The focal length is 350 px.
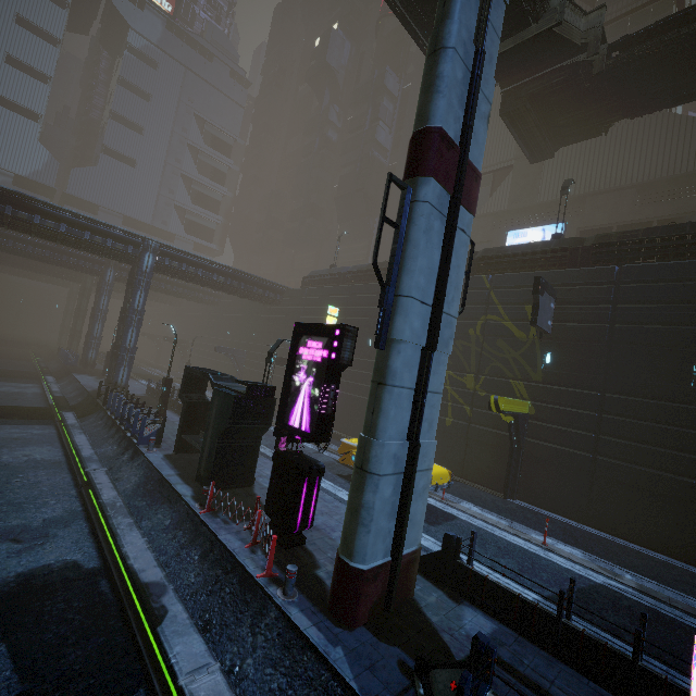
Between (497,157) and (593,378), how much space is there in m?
32.0

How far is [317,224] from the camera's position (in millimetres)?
58031

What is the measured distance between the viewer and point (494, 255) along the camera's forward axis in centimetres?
2122

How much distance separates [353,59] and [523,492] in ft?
236

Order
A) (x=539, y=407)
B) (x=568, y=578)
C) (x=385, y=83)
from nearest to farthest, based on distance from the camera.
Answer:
(x=568, y=578), (x=539, y=407), (x=385, y=83)

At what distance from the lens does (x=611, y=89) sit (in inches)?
778

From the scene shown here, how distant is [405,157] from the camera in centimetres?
4925

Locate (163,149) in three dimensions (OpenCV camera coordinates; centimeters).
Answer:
(-3329, -3584, 6284)

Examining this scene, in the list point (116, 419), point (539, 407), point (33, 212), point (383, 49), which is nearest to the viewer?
point (539, 407)

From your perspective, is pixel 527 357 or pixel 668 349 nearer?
pixel 668 349

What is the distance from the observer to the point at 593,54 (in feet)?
57.3

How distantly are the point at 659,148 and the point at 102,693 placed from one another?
141 ft

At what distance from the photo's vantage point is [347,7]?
196 ft

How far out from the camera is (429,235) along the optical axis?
7273 millimetres

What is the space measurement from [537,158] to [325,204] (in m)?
39.2

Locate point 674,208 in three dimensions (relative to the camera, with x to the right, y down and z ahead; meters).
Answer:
(25.25, -10.80, 26.89)

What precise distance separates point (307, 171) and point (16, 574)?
62110 mm

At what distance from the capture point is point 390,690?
5.59 meters

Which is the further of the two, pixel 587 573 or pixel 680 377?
pixel 680 377

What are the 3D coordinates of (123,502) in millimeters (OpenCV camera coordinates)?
(-6942, 4791, 10758)

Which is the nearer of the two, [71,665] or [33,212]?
[71,665]

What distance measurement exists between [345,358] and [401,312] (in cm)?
262

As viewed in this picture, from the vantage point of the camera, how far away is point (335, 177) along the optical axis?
194ft
